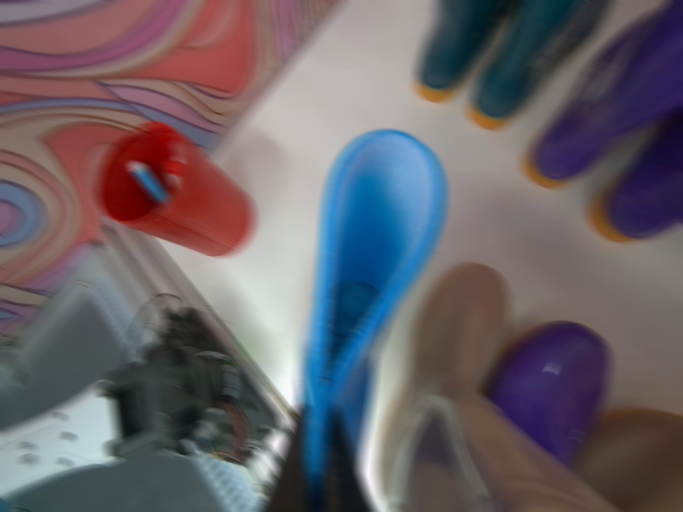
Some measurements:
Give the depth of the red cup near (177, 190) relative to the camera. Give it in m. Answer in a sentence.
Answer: The red cup near (177, 190) is at a depth of 0.265 metres.
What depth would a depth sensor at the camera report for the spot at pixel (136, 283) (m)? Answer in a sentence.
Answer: The image puts the spot at pixel (136, 283) at a depth of 0.423 metres.
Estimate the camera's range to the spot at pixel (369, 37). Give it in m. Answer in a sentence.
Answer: The distance between the lens and the spot at pixel (369, 37) is 0.443 metres.
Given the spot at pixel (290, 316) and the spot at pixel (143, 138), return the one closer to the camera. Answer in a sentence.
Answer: In the comparison between the spot at pixel (290, 316) and the spot at pixel (143, 138), the closer to the camera is the spot at pixel (143, 138).
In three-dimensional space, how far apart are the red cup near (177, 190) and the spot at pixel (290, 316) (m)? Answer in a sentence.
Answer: distance from the red cup near (177, 190) to the spot at pixel (290, 316) is roughly 0.198 metres
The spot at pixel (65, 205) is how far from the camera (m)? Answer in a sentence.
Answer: From where the picture was taken, the spot at pixel (65, 205) is about 0.384 metres away.
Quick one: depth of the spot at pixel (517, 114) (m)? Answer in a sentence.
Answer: The spot at pixel (517, 114) has a depth from the camera of 0.381 metres.
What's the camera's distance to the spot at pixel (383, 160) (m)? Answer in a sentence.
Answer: The spot at pixel (383, 160) has a depth from the camera of 0.093 metres.
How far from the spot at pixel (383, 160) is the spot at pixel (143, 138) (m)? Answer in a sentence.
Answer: The distance of the spot at pixel (143, 138) from the spot at pixel (383, 160) is about 0.327 metres.
